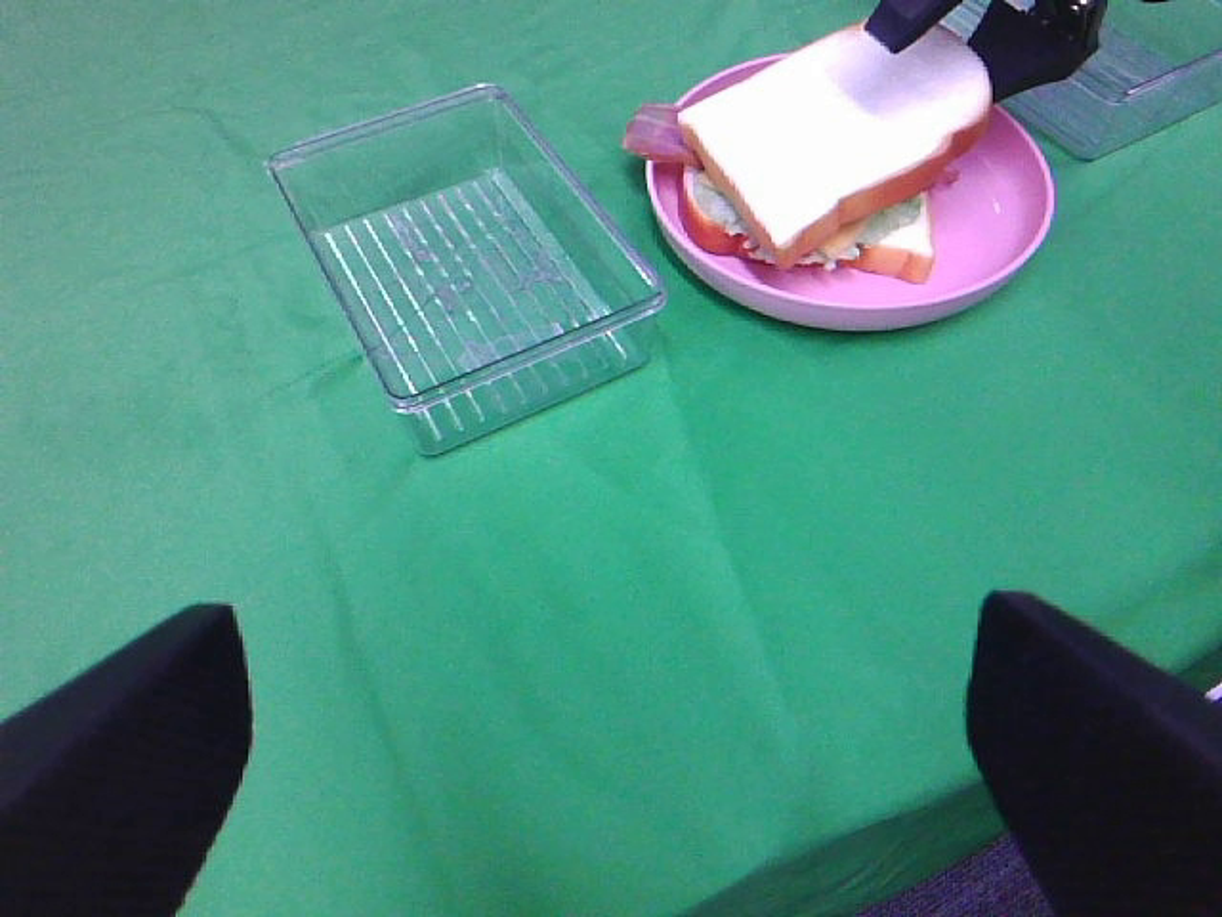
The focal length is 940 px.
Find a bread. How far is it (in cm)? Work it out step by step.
Pixel: (833, 134)
Edges: (803, 49), (891, 203)
Apparent size = sqrt((891 - 803)^2 + (203 - 49)^2) = 177 px
True size ≈ 9.4 cm
Depth = focal length * true size / apparent size = 940 * 9.4 / 177 = 49.9 cm
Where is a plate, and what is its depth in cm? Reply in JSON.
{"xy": [999, 201], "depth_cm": 51.1}
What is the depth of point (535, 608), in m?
0.38
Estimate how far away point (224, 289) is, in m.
0.50
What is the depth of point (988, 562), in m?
0.39
